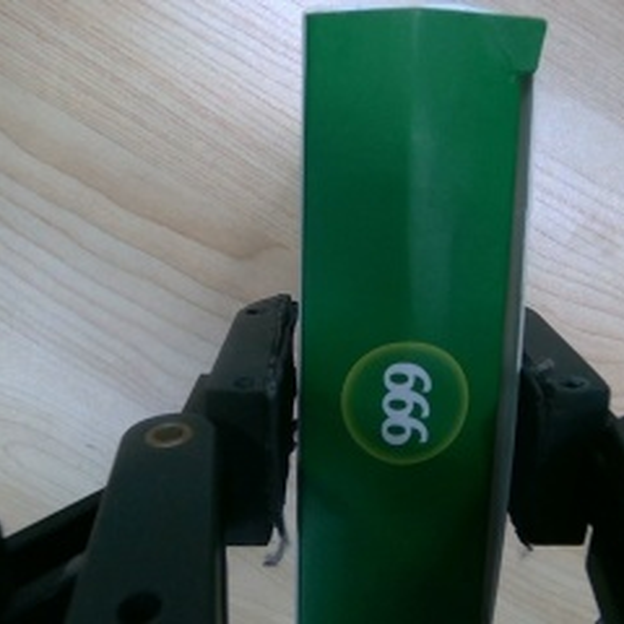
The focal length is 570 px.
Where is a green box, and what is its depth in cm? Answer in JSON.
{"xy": [419, 71], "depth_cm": 7.1}
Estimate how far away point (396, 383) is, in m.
0.078
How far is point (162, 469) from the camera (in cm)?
6.4
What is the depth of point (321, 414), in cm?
8.1
